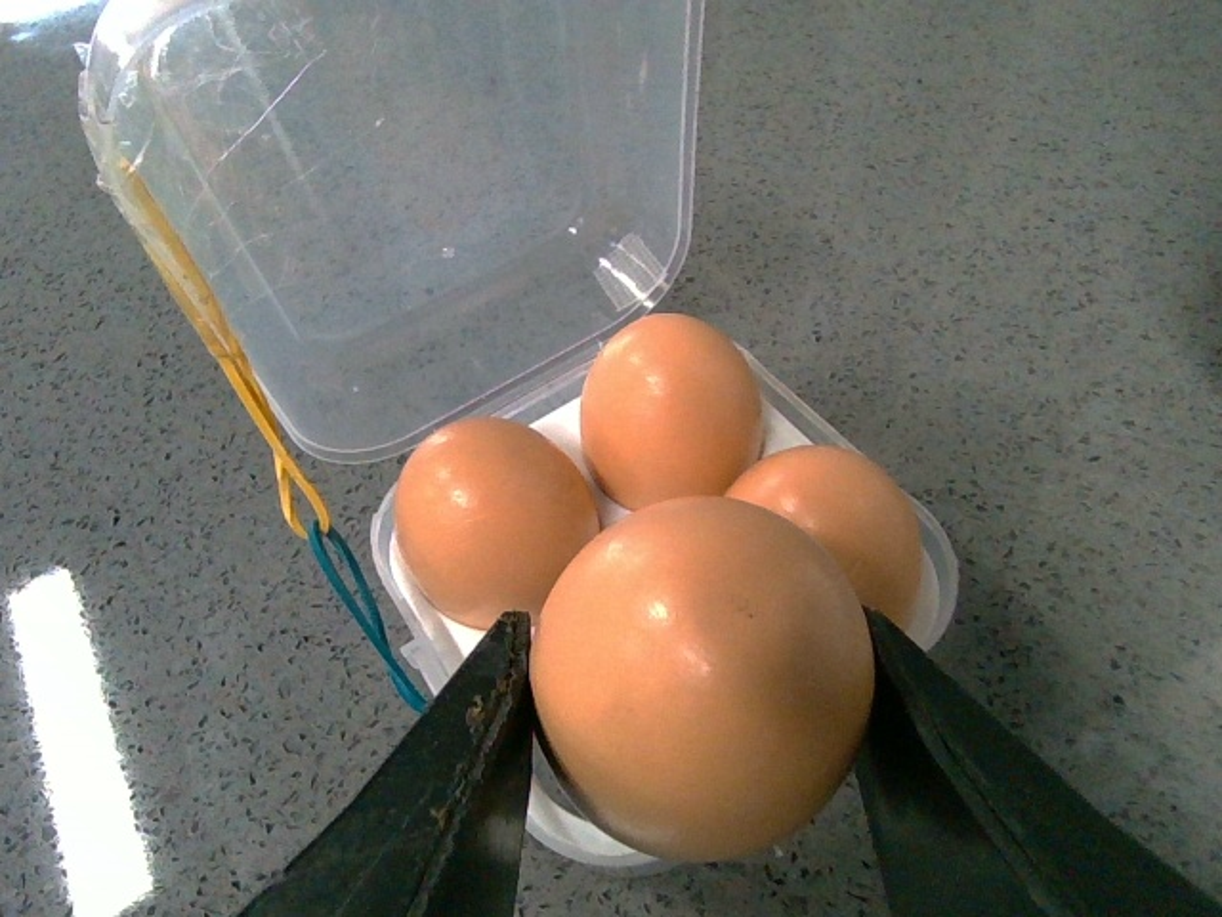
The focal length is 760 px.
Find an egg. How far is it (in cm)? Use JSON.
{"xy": [703, 675], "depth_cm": 7.6}
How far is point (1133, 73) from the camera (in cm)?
31.6
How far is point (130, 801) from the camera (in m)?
0.175
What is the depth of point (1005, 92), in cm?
31.7
